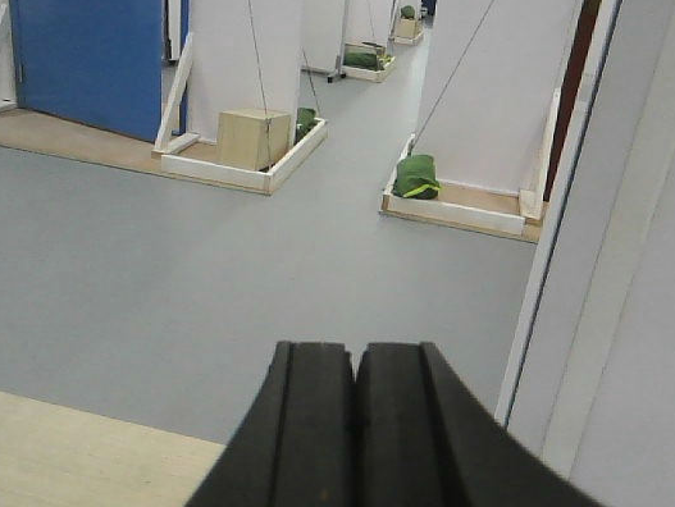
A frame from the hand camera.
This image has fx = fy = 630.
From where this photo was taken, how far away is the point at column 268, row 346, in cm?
176
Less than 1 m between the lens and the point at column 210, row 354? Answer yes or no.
No
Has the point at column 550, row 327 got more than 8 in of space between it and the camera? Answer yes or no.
Yes
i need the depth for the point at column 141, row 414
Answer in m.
1.47
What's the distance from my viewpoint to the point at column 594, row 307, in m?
0.47
